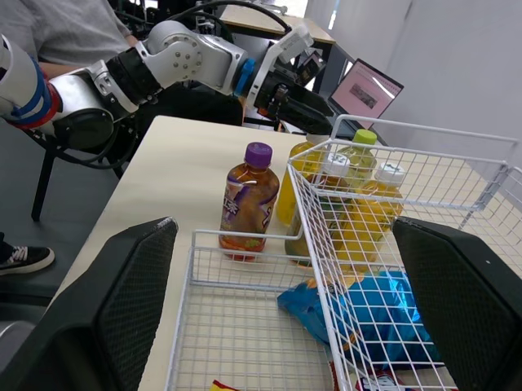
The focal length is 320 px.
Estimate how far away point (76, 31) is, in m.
0.958
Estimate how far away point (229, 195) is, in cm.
36.3
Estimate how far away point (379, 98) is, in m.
1.096
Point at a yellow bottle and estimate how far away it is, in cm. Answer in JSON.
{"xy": [308, 166], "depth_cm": 35.5}
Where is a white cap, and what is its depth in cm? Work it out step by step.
Location: (390, 174)
Edges: (377, 169), (404, 178)
Apparent size = sqrt((404 - 377)^2 + (178 - 169)^2) = 28 px
Physical size: about 3.2 cm
Depth = focal length * physical size / apparent size = 320 * 3.2 / 28 = 36.6 cm
